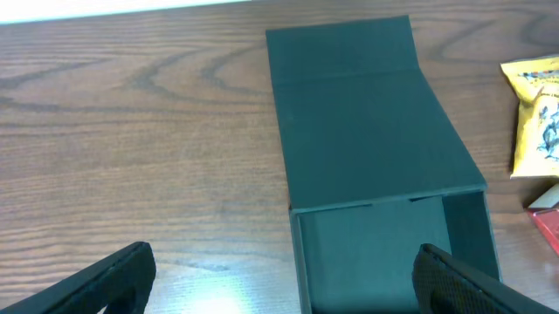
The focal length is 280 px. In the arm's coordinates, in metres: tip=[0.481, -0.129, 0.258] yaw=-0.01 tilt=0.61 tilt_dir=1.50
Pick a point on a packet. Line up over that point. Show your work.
Packet: at (533, 74)
Spot straight below the gripper: (271, 215)
Error right in the picture ≈ 0.332 m
Error up in the picture ≈ 0.180 m
Picture right, in the arm's axes = (cos(yaw), sin(yaw)) = (cos(-0.01), sin(-0.01)) = (1.000, -0.010)
Picture up, in the arm's axes = (-sin(yaw), cos(yaw)) = (0.010, 1.000)
Move = error right * picture right + error up * picture up = 0.332 * (1.000, -0.010) + 0.180 * (0.010, 1.000) = (0.334, 0.177) m
New position = tip + move = (0.481, -0.129) + (0.334, 0.177) = (0.815, 0.048) m
Length of the move = sqrt(0.334^2 + 0.177^2) = 0.378 m
Lined up before the move (within 0.02 m)? 0.378 >= 0.02, so no
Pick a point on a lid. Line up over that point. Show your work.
Lid: at (376, 148)
Spot straight below the gripper: (271, 215)
Error right in the picture ≈ 0.111 m
Error up in the picture ≈ 0.075 m
Picture right, in the arm's axes = (cos(yaw), sin(yaw)) = (cos(-0.01), sin(-0.01)) = (1.000, -0.010)
Picture up, in the arm's axes = (-sin(yaw), cos(yaw)) = (0.010, 1.000)
Move = error right * picture right + error up * picture up = 0.111 * (1.000, -0.010) + 0.075 * (0.010, 1.000) = (0.112, 0.074) m
New position = tip + move = (0.481, -0.129) + (0.112, 0.074) = (0.593, -0.055) m
Length of the move = sqrt(0.112^2 + 0.074^2) = 0.134 m
Lined up before the move (within 0.02 m)? 0.134 >= 0.02, so no
